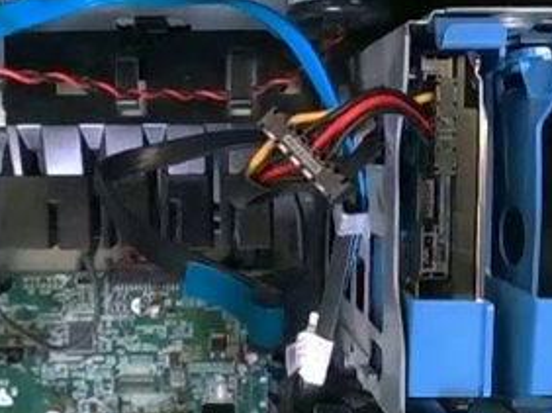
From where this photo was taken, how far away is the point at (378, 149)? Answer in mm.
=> 223 mm
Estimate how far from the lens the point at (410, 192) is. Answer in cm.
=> 21.4 cm
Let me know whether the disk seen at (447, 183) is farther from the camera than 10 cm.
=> yep
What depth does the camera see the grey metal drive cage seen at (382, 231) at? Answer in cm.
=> 23.2 cm
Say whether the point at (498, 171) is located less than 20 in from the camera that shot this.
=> yep
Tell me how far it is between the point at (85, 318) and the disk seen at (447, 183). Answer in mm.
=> 187 mm
